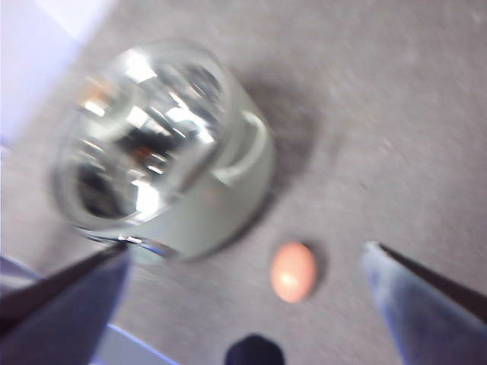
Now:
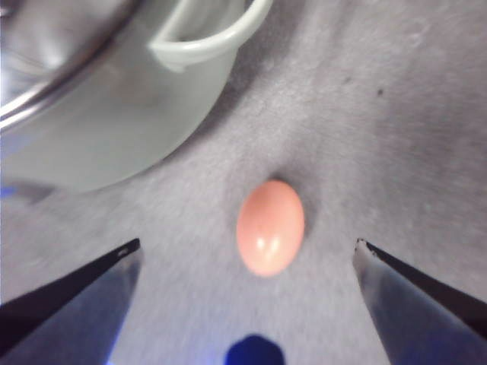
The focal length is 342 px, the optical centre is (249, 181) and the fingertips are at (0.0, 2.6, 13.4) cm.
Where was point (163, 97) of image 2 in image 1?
[226, 201]
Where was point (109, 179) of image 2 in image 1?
[201, 247]
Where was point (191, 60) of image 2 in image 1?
[235, 178]
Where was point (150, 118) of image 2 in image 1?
[220, 209]
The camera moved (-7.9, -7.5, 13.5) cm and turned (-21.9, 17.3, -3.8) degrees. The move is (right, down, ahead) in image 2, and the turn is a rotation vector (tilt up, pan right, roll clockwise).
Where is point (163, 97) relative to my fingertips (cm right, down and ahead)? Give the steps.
Match in image 1: (226, 201)
Lens distortion: small
Without the rotation = (226, 201) rotated by (21.9, -17.3, 3.8) degrees = (114, 56)
Parallax in x = 114 - 163 = -49 px
Pixels from centre = 114 - 249 = -135 px
Depth = (focal length * move right - pixels from centre * move ahead) / parallax = (342 * (-7.9) - (-135) * 13.5) / (-49) = (-2701.8 - (-1822.5)) / (-49) = -879.3 / (-49) = 17.9 cm
Right of the camera = (x - centre x) * depth / focal length = (163 - 249) * 17.9 / 342 = -4.5 cm
Down from the camera = (y - centre y) * depth / focal length = (97 - 181) * 17.9 / 342 = -4.4 cm
Offset = (right, down, depth) - fingertips = (-4.5, -4.4, 17.9) - (0.0, 2.6, 13.4) = (-4.5, -7.0, 4.5) cm
Between the fingers? no
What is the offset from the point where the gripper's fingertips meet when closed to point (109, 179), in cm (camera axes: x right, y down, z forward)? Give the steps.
Match in image 1: (201, 247)
Lens distortion: small
Without the rotation = (201, 247) rotated by (21.9, -17.3, 3.8) degrees = (86, 106)
Parallax in y = 106 - 179 = -73 px
Pixels from centre = 106 - 181 = -75 px
Depth = (focal length * move down - pixels from centre * move ahead) / parallax = (342 * (-7.5) - (-75) * 13.5) / (-73) = (-2565 - (-1012.5)) / (-73) = -1552.5 / (-73) = 21.3 cm
Right of the camera = (x - centre x) * depth / focal length = (109 - 249) * 21.3 / 342 = -8.7 cm
Down from the camera = (y - centre y) * depth / focal length = (179 - 181) * 21.3 / 342 = -0.1 cm
Offset = (right, down, depth) - fingertips = (-8.7, -0.1, 21.3) - (0.0, 2.6, 13.4) = (-8.7, -2.7, 7.9) cm
Between the fingers? no
